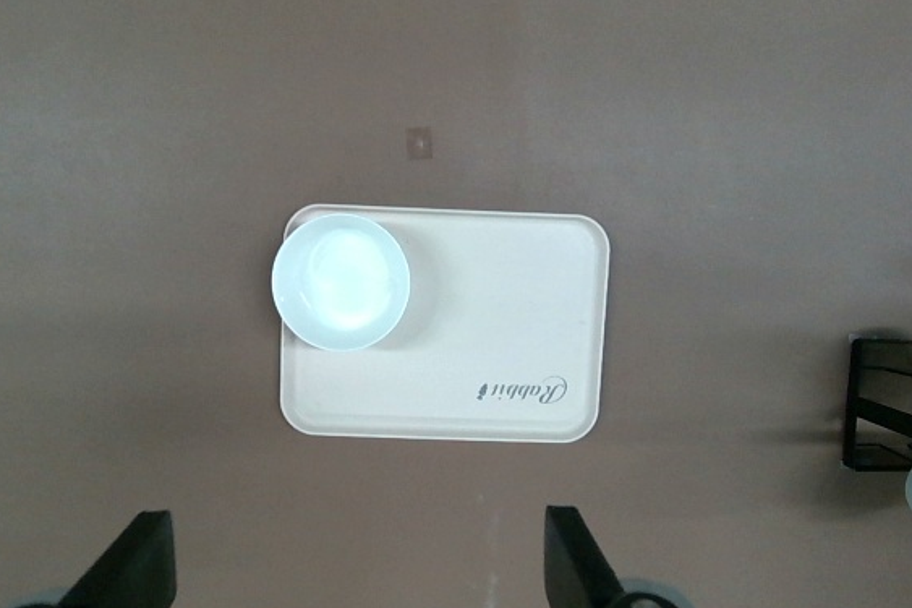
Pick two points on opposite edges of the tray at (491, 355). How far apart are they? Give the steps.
Actual size ≈ 22.0 cm
Edges: (439, 438), (448, 209)
Size in the image = √((448 − 439)² + (438 − 209)²) = 229 px
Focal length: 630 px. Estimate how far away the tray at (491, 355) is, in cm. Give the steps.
Depth = focal length × actual size / size in the image = 630 × 22.0 / 229 = 60.5 cm
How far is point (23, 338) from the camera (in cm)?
59.5
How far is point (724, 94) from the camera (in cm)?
58.9
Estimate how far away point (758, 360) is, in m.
0.612
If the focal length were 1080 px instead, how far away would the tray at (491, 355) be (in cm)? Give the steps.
Depth = focal length × actual size / size in the image = 1080 × 22.0 / 229 = 103.8 cm
